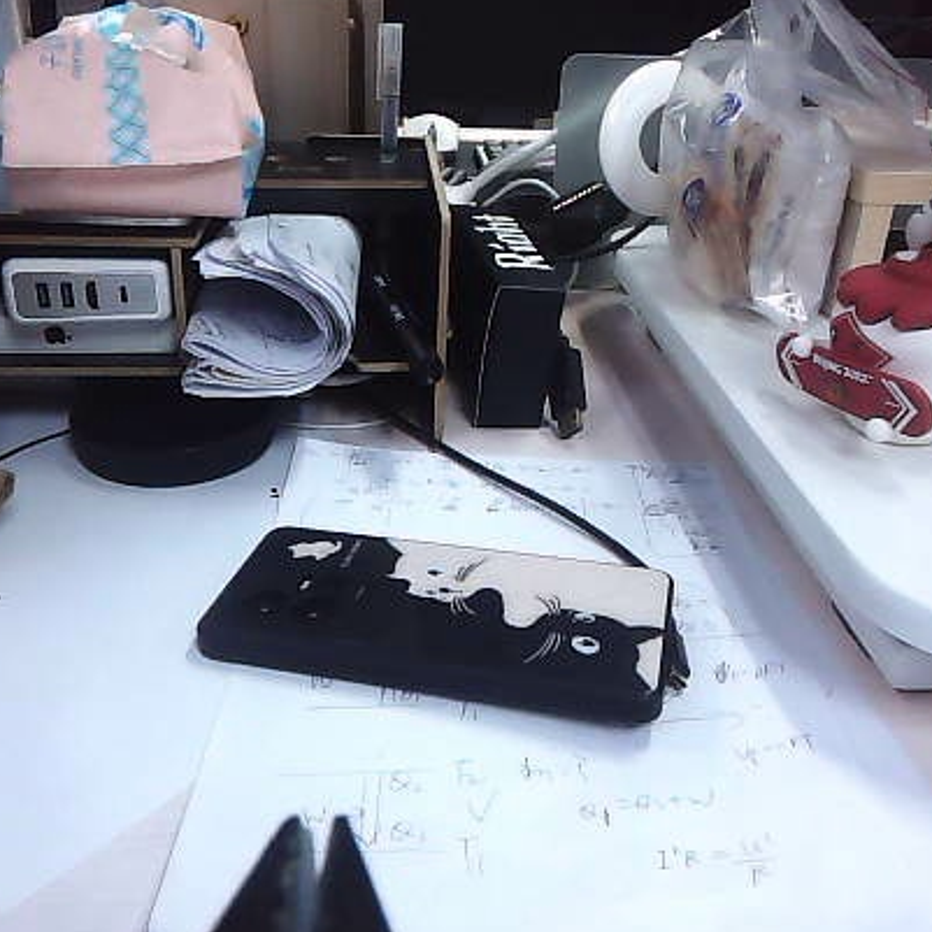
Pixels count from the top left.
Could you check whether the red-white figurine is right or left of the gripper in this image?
right

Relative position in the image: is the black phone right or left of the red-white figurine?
left

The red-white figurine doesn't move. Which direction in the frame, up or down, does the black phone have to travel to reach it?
up

